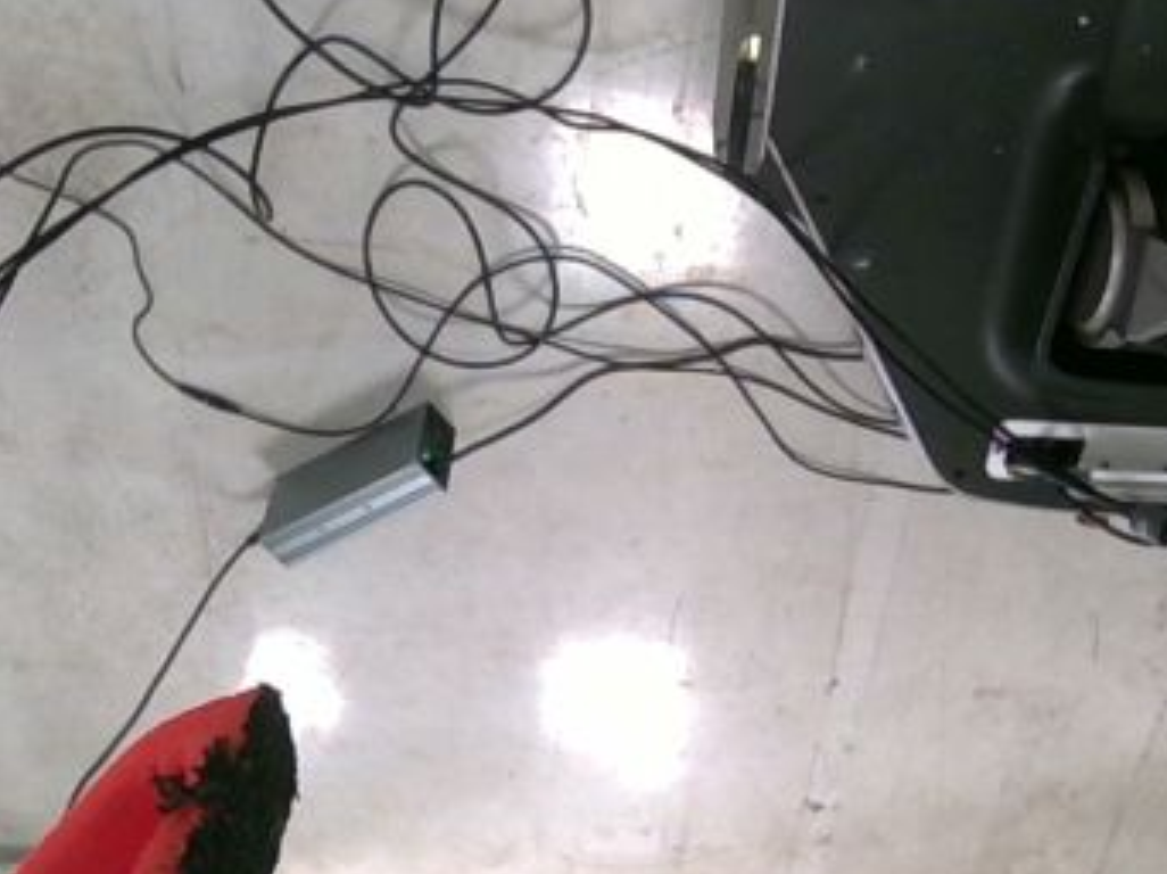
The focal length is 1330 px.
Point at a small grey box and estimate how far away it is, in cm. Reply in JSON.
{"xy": [397, 462], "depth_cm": 130.5}
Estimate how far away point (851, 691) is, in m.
1.675
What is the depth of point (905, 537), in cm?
151.0
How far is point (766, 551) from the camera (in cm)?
151.6
